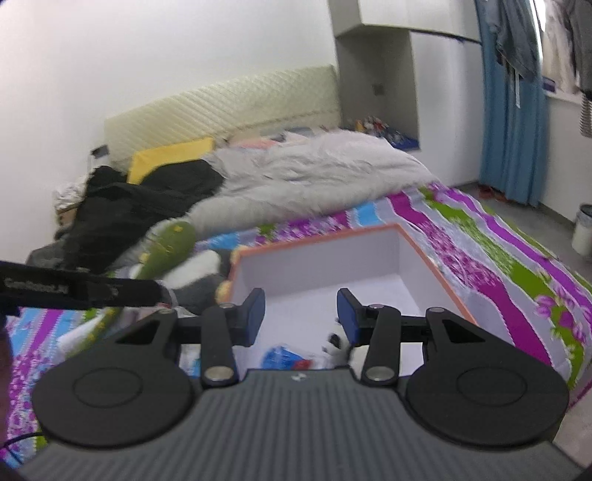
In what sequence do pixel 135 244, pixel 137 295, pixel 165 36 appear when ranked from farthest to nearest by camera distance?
pixel 165 36 → pixel 135 244 → pixel 137 295

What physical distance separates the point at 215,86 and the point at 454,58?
1751 mm

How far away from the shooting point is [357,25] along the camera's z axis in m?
1.34

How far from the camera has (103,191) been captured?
0.72m

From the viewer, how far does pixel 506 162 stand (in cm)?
168.2

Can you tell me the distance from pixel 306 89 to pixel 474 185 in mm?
1625

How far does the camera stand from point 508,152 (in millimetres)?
1639

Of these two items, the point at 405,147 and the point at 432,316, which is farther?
the point at 405,147

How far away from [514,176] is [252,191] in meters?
1.99

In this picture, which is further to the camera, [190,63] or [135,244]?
[190,63]

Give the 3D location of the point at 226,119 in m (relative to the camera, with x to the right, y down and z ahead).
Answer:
(-0.531, -0.779, 1.807)

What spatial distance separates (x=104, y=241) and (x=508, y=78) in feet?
8.25

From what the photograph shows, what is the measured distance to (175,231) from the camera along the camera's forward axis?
1.686 feet

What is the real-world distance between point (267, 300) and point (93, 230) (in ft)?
1.81

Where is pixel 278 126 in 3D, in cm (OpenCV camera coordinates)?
(-16.4, -74.1, 189.1)

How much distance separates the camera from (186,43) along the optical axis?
1558 mm

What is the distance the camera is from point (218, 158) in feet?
3.67

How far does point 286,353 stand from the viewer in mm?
332

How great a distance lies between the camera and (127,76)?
1.55 meters

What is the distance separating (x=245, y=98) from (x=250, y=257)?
1.64 m

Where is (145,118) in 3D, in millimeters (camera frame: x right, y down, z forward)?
(-1136, -809, 1663)

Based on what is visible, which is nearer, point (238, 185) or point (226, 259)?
point (226, 259)

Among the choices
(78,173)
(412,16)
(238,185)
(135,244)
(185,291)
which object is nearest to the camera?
(185,291)
